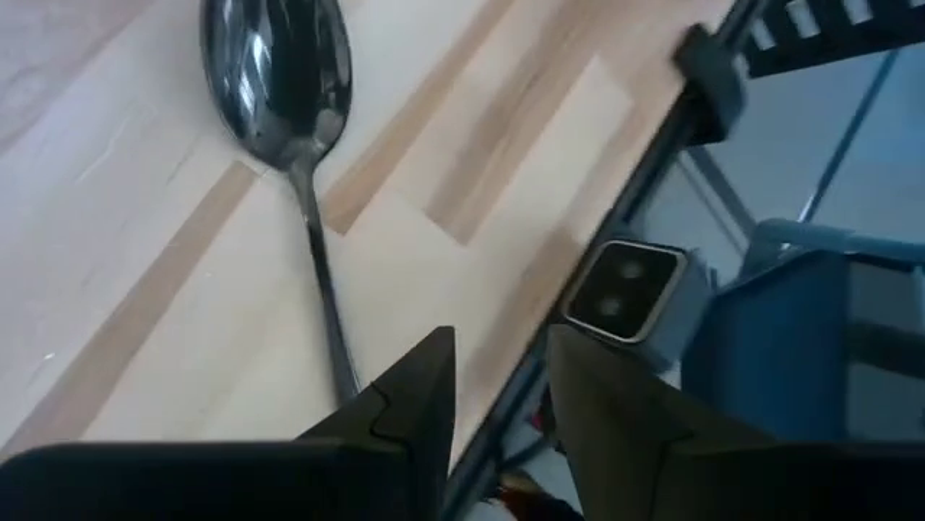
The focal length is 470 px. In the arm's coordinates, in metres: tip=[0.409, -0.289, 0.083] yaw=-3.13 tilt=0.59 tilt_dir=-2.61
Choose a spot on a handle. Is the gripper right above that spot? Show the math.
Handle: pixel (341, 362)
Going straight down, the gripper lands at: (384, 302)
Offset right in the picture: about -0.017 m
Offset up in the picture: about -0.021 m
Picture right, in the arm's axes = (cos(yaw), sin(yaw)) = (cos(-3.13), sin(-3.13)) = (-1.000, -0.012)
Picture up, in the arm's axes = (-sin(yaw), cos(yaw)) = (0.012, -1.000)
Move = offset right * picture right + offset up * picture up = -0.017 * (-1.000, -0.012) + (-0.021) * (0.012, -1.000) = (0.017, 0.021) m
Goal = tip + move = (0.409, -0.289) + (0.017, 0.021) = (0.426, -0.268) m
Distance to move = sqrt(0.017^2 + 0.021^2) = 0.027 m
Lined up (within 0.02 m)? 0.027 >= 0.02, so no
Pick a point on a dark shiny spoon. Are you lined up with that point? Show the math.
Dark shiny spoon: pixel (275, 41)
Going straight down, the gripper lands at: (384, 302)
Offset right in the picture: about -0.041 m
Offset up in the picture: about 0.082 m
Picture right, in the arm's axes = (cos(yaw), sin(yaw)) = (cos(-3.13), sin(-3.13)) = (-1.000, -0.012)
Picture up, in the arm's axes = (-sin(yaw), cos(yaw)) = (0.012, -1.000)
Move = offset right * picture right + offset up * picture up = -0.041 * (-1.000, -0.012) + 0.082 * (0.012, -1.000) = (0.042, -0.082) m
Goal = tip + move = (0.409, -0.289) + (0.042, -0.082) = (0.451, -0.371) m
Distance to move = sqrt(0.042^2 + (-0.082)^2) = 0.092 m
Lined up (within 0.02 m)? 0.092 >= 0.02, so no
